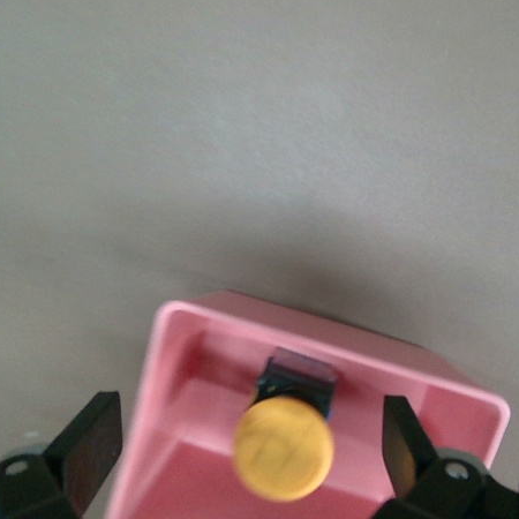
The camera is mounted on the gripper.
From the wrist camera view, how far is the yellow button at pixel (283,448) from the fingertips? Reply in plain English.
Straight-line range from the fingertips to the yellow button at pixel (283,448): 21mm.
